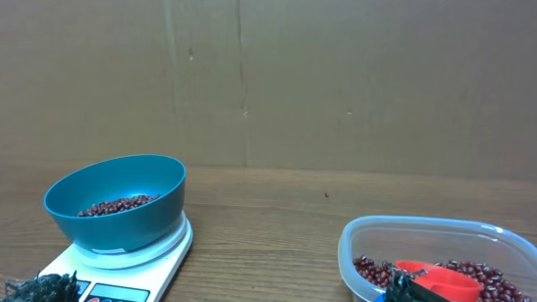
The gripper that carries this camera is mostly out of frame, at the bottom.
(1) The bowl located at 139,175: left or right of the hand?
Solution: Easy: left.
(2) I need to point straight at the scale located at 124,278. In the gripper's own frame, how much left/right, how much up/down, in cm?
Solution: Shift 11.8 centimeters left and 17.4 centimeters down.
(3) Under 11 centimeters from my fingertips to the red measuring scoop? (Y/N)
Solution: N
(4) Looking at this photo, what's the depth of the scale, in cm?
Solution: The camera is 34.4 centimeters from the scale.
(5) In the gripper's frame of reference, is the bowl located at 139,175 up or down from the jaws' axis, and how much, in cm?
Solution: Go 12.1 centimeters down.
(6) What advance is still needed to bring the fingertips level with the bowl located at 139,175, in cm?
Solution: Roughly 34.8 centimeters.
